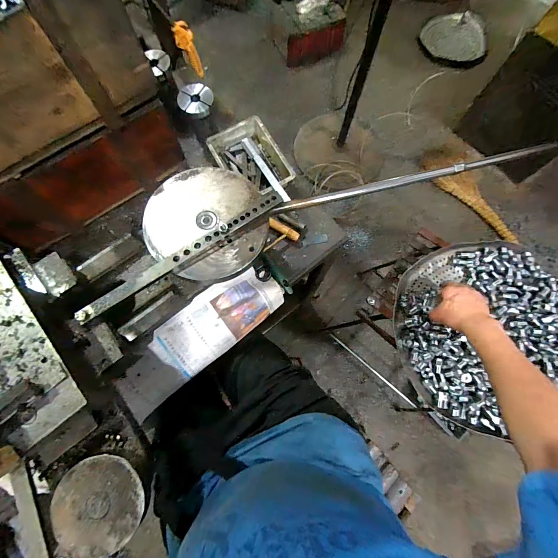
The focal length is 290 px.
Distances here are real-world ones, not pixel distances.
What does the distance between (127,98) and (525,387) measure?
0.66 meters

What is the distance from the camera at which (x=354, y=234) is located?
54.99 inches

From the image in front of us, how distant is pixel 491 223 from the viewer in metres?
1.43

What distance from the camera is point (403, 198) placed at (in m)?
1.32

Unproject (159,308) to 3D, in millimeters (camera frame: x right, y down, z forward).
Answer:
(-178, 44, 432)

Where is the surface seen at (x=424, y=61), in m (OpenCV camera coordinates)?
(0.965, -1.436, 1.921)

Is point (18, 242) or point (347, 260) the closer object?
point (18, 242)

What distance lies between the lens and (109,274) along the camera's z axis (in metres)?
0.46

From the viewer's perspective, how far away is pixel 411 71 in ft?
6.57

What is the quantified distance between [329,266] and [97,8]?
3.750ft

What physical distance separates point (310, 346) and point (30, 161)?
1.06 meters

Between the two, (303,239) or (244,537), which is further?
(303,239)

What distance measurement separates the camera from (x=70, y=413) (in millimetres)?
322

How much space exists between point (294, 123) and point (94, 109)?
141.7 cm

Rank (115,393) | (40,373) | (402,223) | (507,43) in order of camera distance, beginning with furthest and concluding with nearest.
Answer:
(507,43)
(402,223)
(115,393)
(40,373)

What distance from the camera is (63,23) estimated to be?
333mm

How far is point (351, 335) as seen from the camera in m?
1.24

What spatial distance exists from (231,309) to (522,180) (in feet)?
5.49

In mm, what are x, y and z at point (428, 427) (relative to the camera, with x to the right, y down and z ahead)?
(605, 599, 1174)

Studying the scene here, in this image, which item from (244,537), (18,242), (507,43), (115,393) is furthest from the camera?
(507,43)

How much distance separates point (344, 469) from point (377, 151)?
1.52 meters

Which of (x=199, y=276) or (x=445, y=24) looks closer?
(x=199, y=276)

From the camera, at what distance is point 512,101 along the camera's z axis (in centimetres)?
132.2
